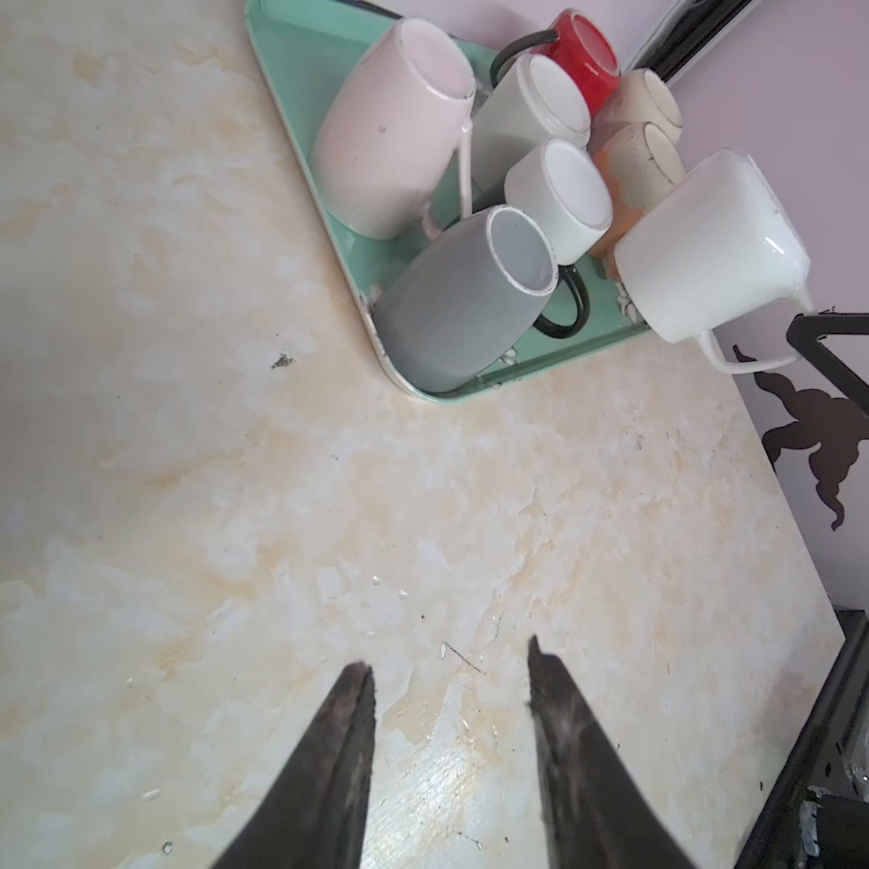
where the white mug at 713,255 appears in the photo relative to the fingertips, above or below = above
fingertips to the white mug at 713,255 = 28.8 centimetres
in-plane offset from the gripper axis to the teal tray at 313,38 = 9.9 centimetres to the left, 16.2 centimetres up
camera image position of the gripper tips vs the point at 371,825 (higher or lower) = higher
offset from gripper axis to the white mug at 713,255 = 16.2 centimetres to the right, 3.7 centimetres up
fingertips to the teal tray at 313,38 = 43.3 centimetres
